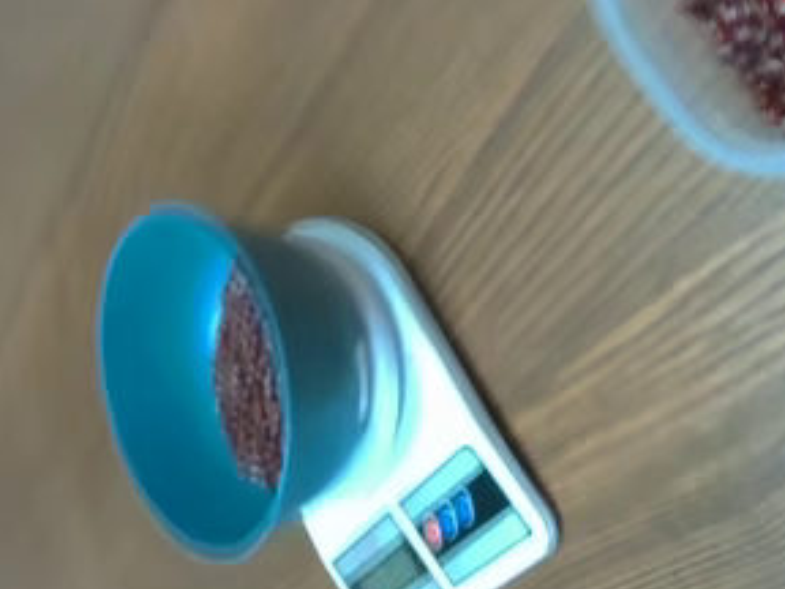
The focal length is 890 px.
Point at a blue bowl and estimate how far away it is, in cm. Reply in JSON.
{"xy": [181, 252], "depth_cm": 45.5}
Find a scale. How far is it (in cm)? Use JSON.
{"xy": [429, 522], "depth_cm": 44.3}
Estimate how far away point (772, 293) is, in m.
0.334
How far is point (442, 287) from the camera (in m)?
0.443
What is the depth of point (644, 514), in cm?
38.3
